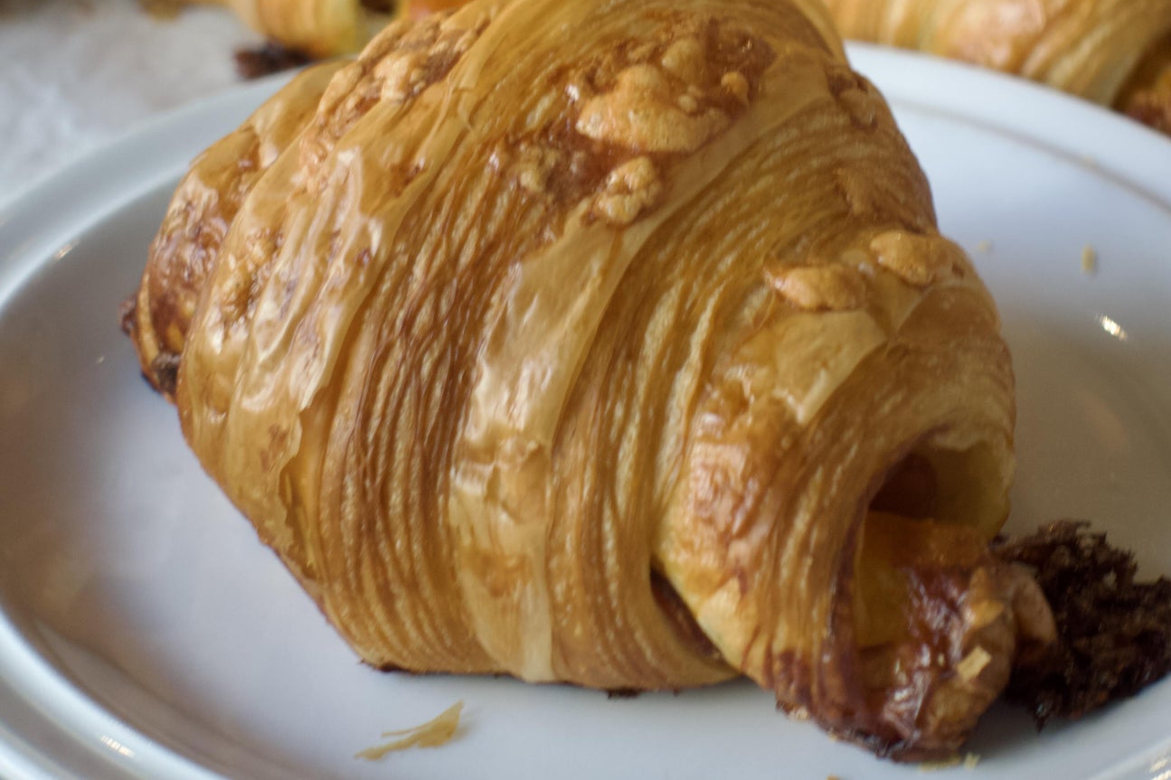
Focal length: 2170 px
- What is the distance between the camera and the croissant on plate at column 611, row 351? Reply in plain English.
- Around 25.7 centimetres.
